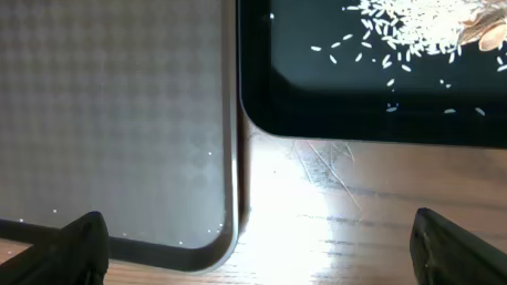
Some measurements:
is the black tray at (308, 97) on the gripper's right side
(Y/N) Y.
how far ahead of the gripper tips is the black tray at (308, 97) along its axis ~15.4 centimetres.
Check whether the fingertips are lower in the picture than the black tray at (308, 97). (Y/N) Y.
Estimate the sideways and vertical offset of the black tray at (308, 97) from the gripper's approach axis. Right 3.7 centimetres, down 2.2 centimetres.
